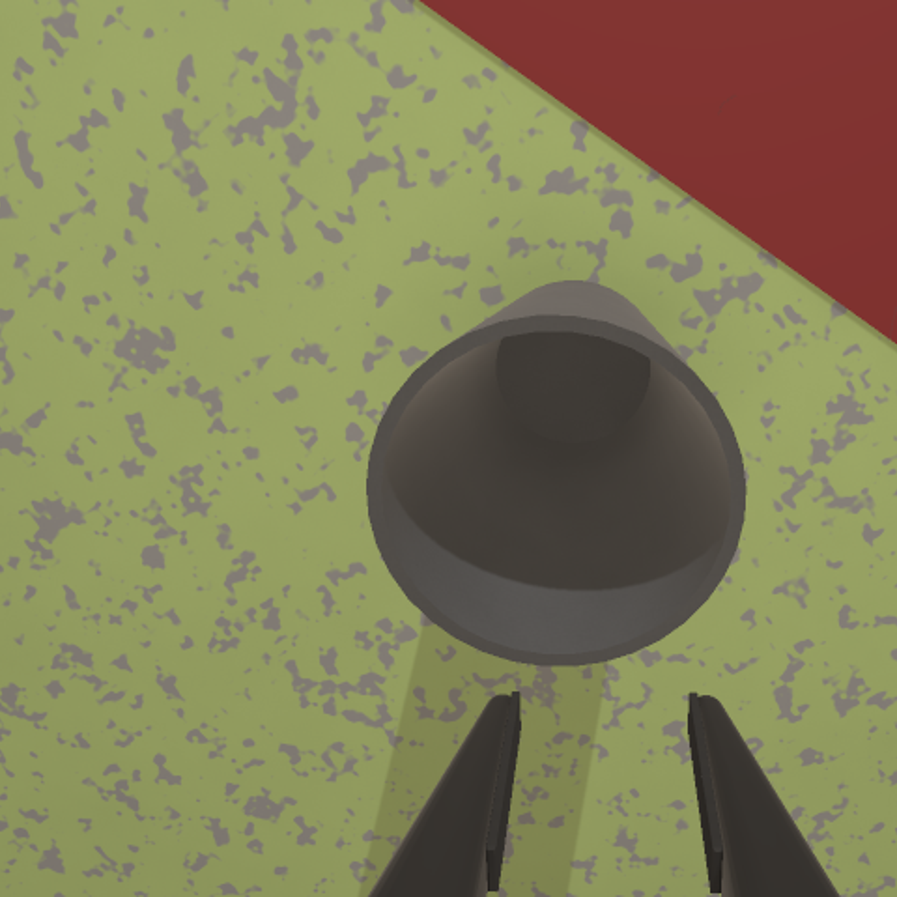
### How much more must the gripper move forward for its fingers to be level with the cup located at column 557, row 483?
approx. 5.6 in

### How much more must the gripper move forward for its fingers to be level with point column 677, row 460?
approx. 4.5 in

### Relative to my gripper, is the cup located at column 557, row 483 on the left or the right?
left

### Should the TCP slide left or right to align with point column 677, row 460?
right

